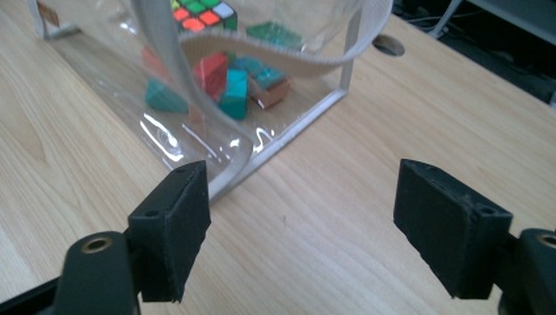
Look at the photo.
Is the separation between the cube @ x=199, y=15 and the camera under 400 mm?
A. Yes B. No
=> A
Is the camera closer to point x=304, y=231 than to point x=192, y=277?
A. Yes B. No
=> B
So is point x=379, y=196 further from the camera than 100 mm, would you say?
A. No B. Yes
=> B
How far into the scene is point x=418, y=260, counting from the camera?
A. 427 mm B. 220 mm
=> B
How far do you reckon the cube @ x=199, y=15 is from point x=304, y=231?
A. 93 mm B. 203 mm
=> B
